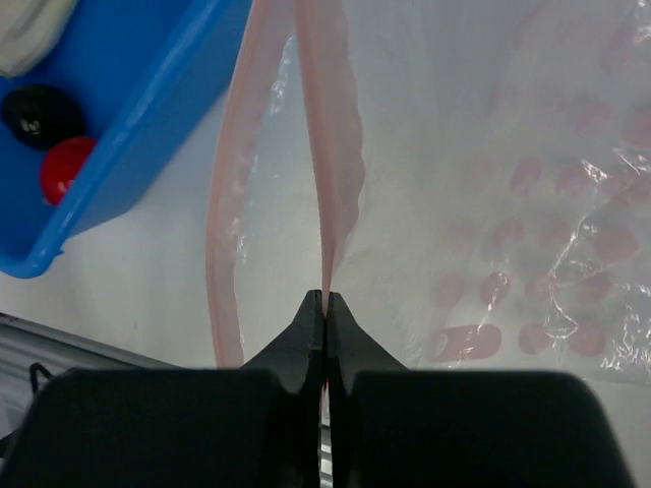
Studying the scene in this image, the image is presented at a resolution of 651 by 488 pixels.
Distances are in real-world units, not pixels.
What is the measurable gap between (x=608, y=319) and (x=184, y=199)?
387 millimetres

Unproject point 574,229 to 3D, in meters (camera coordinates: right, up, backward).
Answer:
(0.183, 0.014, -0.295)

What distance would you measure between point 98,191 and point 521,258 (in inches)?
12.77

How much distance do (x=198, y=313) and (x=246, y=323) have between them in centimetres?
6.1

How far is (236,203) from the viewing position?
37.9cm

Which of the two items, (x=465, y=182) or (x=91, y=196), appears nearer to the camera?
(x=91, y=196)

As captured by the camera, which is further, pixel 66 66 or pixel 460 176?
pixel 66 66

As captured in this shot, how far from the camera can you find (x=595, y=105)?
27.3 cm

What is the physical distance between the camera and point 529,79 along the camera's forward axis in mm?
281

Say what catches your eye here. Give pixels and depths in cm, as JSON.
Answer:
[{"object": "zip-top bag", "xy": [529, 203], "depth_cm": 30.3}]

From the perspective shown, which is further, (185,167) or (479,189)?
(185,167)

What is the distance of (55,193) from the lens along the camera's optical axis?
1.172 ft

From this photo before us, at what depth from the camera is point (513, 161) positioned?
300 mm

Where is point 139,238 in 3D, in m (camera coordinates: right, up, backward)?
(-0.208, 0.011, -0.436)

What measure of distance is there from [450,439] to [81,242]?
1.743 ft

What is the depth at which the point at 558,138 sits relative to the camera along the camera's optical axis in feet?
0.94

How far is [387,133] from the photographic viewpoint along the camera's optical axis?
0.32 metres

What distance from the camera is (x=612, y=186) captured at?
0.923ft
